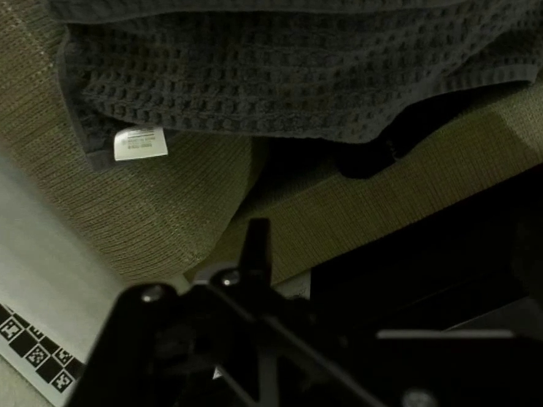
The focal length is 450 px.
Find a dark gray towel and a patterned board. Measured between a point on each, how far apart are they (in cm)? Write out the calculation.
Dark gray towel: pixel (279, 82), depth ≈ 33.4 cm
Patterned board: pixel (4, 223), depth ≈ 43.2 cm
Gap across the image ≈ 29.2 cm
Depth gap = 43.2 - 33.4 = 9.8 cm
Total distance = √(gap across the image² + depth gap²) = √(29.2² + 9.8²) = 30.8 cm
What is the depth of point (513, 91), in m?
0.510
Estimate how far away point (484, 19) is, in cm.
35.2
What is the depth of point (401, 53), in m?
0.345
